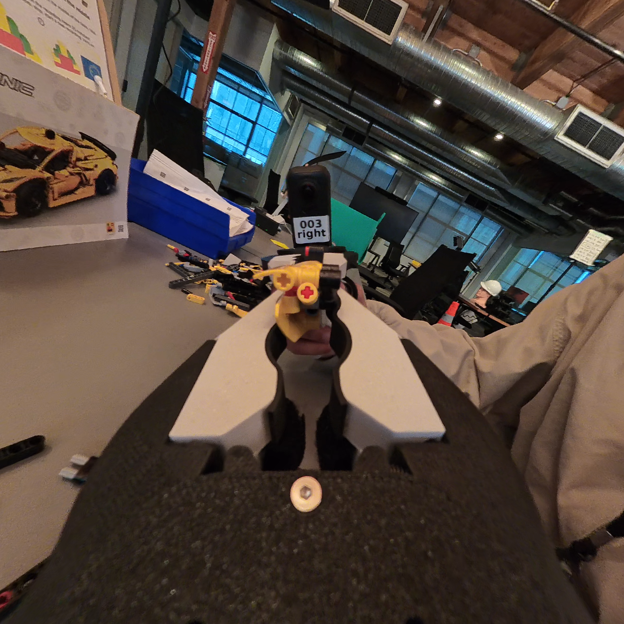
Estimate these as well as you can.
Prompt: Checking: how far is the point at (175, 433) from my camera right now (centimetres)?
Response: 6.4

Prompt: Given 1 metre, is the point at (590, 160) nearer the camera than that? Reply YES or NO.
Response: NO

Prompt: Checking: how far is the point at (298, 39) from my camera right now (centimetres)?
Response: 427.6

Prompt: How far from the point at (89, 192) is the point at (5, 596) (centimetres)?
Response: 43.1

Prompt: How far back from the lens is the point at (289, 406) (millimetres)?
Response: 279

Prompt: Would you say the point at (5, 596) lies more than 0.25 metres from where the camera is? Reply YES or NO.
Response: NO

